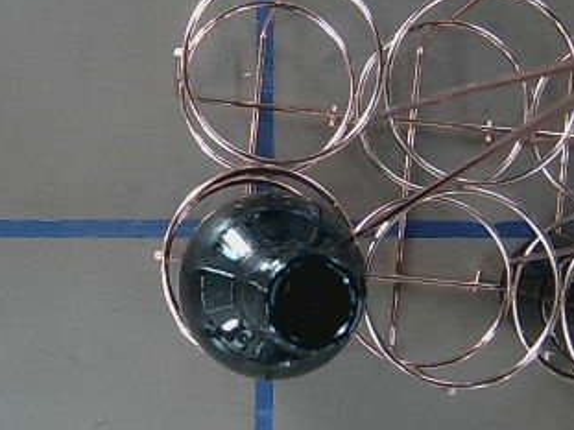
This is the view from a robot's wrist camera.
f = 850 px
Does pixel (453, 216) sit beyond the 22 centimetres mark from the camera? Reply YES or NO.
YES
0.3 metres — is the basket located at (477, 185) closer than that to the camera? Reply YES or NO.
NO
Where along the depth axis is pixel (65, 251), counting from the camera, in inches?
18.2 inches, roughly.
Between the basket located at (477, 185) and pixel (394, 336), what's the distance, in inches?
About 3.7 inches.
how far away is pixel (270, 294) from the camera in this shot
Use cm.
Pixel (270, 294) sits about 22.3 centimetres away.
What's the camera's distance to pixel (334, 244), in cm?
31.1 centimetres, roughly.
